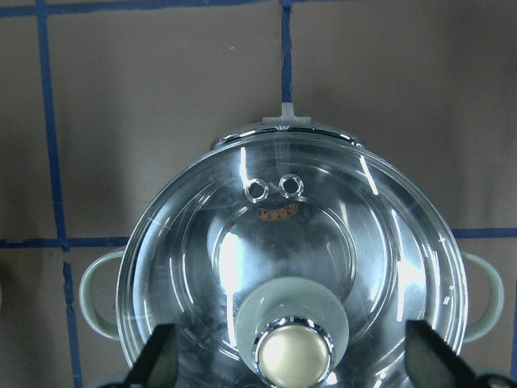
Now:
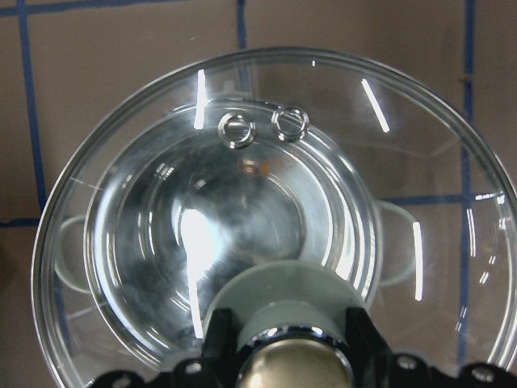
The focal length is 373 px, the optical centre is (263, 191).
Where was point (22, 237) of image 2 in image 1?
[35, 259]
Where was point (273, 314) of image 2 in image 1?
moved
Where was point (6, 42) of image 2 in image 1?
[23, 44]
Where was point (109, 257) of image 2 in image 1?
hidden
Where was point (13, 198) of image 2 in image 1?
[26, 216]
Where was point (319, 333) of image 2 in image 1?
moved
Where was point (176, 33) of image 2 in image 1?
[214, 41]
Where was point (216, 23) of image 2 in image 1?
[258, 32]
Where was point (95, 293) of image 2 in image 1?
hidden
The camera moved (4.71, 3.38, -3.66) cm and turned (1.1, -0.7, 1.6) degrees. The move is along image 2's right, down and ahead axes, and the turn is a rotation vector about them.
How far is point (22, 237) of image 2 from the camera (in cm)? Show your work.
Same point in image 1: (35, 259)
Lens distortion: small
Corrected for the turn = (35, 259) rotated by (-1.1, 0.7, -1.6) degrees = (42, 272)
Parallax in y = 272 - 237 = 35 px
Pixels from centre = 272 - 191 = 81 px
Depth = (focal length * move down - pixels from centre * move ahead) / parallax = (373 * 3.38 - 81 * (-3.66)) / 35 = (1260.74 - (-296.46)) / 35 = 1557.2 / 35 = 44.5 cm
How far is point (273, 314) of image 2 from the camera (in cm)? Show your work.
Same point in image 1: it moved, so can't triangulate
Estimated depth: about 14.1 cm
